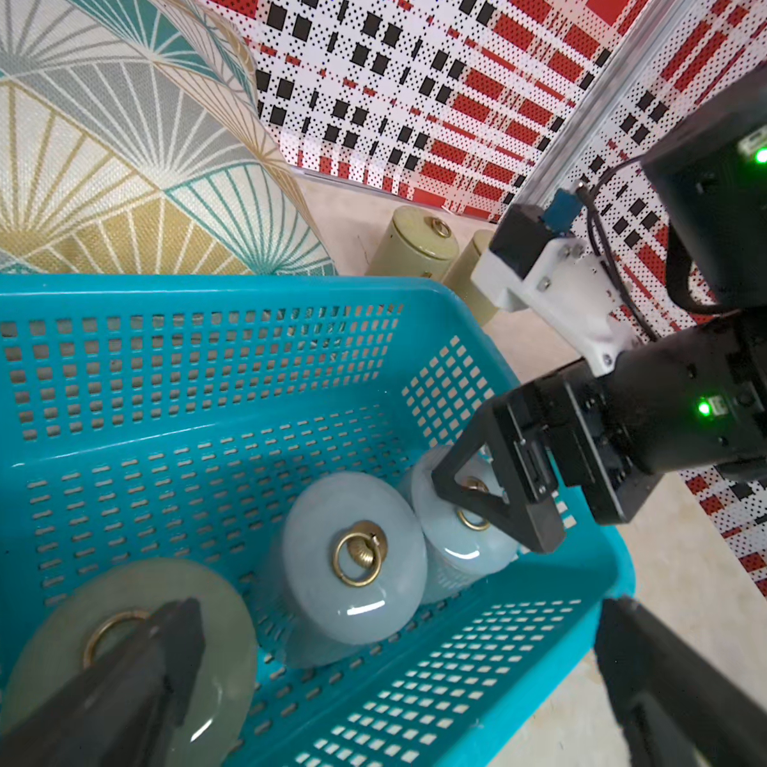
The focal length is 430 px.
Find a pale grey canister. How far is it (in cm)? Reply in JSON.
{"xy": [341, 576], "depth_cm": 20.0}
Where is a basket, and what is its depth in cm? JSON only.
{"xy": [30, 433], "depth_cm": 24.1}
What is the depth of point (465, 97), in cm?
64.6
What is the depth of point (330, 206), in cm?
56.6
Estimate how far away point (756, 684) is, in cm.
42.7
